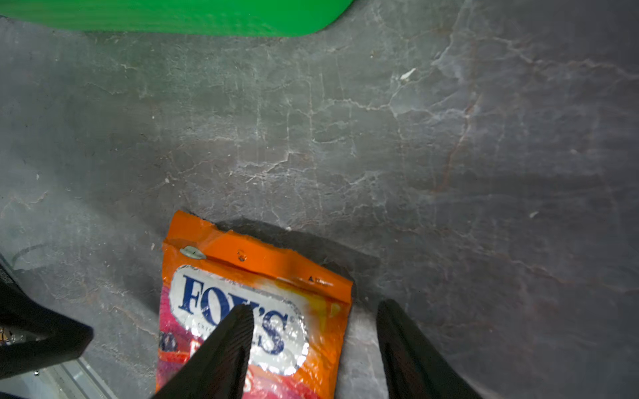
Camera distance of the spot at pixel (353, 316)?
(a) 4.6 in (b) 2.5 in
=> (a) 4.6 in
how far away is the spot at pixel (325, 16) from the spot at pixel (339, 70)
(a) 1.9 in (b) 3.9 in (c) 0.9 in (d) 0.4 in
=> (c) 0.9 in
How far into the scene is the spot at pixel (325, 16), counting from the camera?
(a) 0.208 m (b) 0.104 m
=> (b) 0.104 m
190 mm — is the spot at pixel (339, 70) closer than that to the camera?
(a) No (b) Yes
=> (b) Yes
